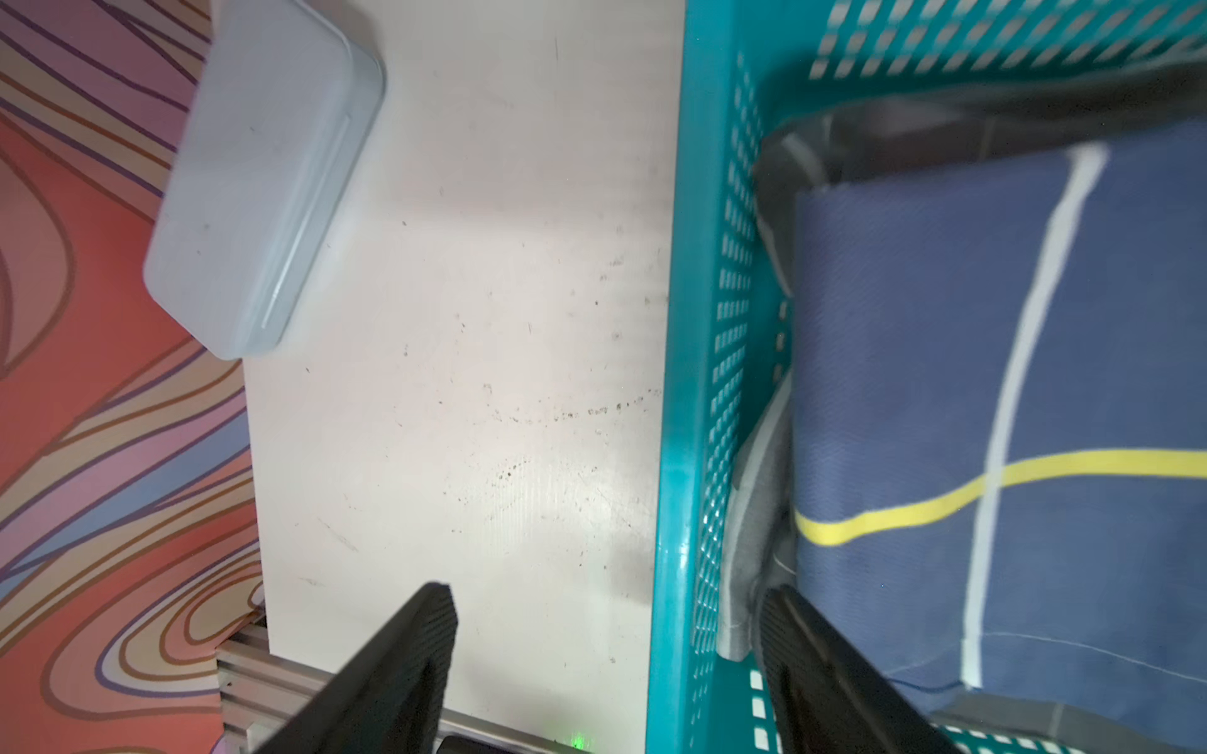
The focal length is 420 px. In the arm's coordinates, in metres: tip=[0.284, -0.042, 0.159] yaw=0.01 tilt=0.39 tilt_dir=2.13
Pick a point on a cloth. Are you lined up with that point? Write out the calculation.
Cloth: at (999, 404)
Going straight down, the gripper lands at: (661, 425)
Error right in the image ≈ 0.116 m
Error up in the image ≈ 0.033 m
Image right, in the arm's axes = (cos(yaw), sin(yaw)) = (cos(0.01), sin(0.01)) = (1.000, 0.010)
Image up, in the arm's axes = (-sin(yaw), cos(yaw)) = (-0.010, 1.000)
Move = error right × image right + error up × image up = 0.116 × (1.000, 0.010) + 0.033 × (-0.010, 1.000) = (0.116, 0.034) m
Target = tip + move = (0.284, -0.042) + (0.116, 0.034) = (0.400, -0.008) m
Length of the move = √(0.116² + 0.034²) = 0.121 m
Lined up (within 0.02 m)? 0.121 ≥ 0.02, so no
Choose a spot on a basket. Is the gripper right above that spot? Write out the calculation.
Basket: at (777, 58)
Going straight down, the gripper lands at: (661, 425)
Error right in the image ≈ 0.049 m
Error up in the image ≈ 0.159 m
Image right, in the arm's axes = (cos(yaw), sin(yaw)) = (cos(0.01), sin(0.01)) = (1.000, 0.010)
Image up, in the arm's axes = (-sin(yaw), cos(yaw)) = (-0.010, 1.000)
Move = error right × image right + error up × image up = 0.049 × (1.000, 0.010) + 0.159 × (-0.010, 1.000) = (0.047, 0.159) m
Target = tip + move = (0.284, -0.042) + (0.047, 0.159) = (0.331, 0.117) m
Length of the move = √(0.047² + 0.159²) = 0.166 m
Lined up (within 0.02 m)? 0.166 ≥ 0.02, so no
